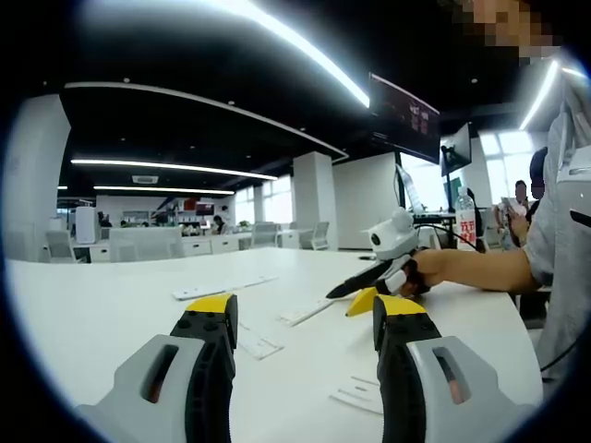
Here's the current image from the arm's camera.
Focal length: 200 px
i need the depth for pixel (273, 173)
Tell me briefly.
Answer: Around 5.89 meters.
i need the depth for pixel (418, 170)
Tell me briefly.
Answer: Around 3.96 meters.
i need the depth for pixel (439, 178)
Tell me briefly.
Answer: Around 3.65 meters.
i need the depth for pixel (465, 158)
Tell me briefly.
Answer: Around 1.19 meters.
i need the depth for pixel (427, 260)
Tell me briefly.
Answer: Around 0.27 meters.
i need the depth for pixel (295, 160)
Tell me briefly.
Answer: Around 5.14 meters.
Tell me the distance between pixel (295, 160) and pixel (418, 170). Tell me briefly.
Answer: Around 3.20 meters.
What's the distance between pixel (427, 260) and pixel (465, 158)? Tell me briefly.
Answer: It comes to 1.61 meters.
